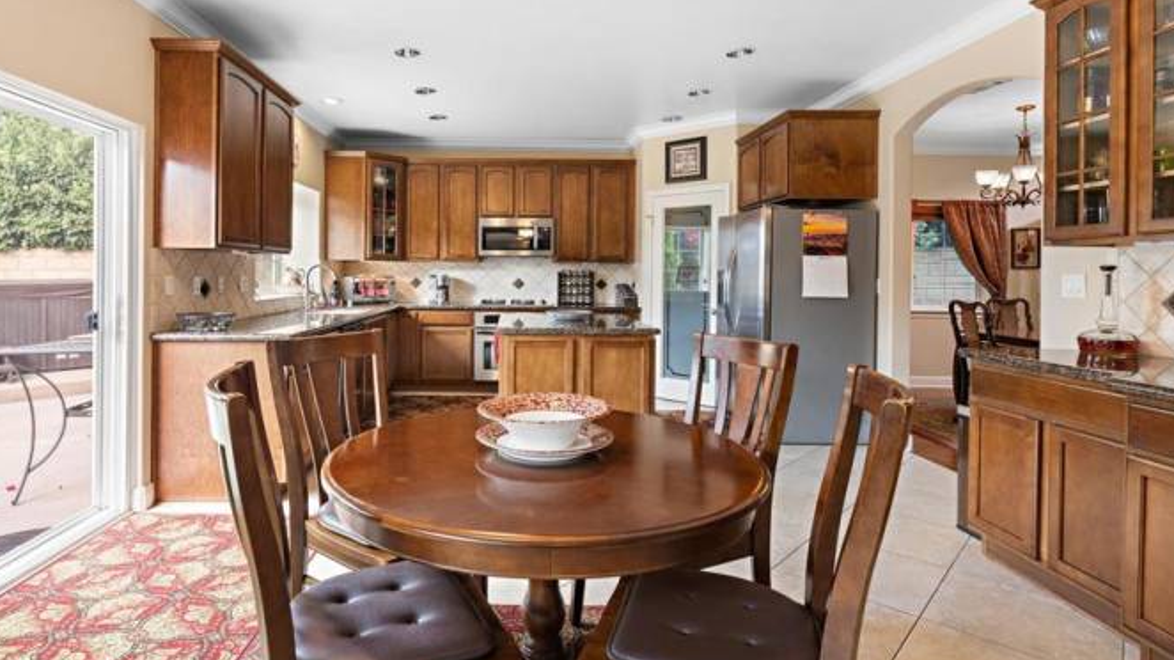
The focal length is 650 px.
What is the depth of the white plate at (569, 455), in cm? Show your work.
Opposite edges: (475, 439), (613, 439)
Real span ≈ 32.1 cm
Apparent span = 613 - 475 = 138 px
Depth = focal length * real span / apparent span = 650 * 32.1 / 138 = 151.2 cm
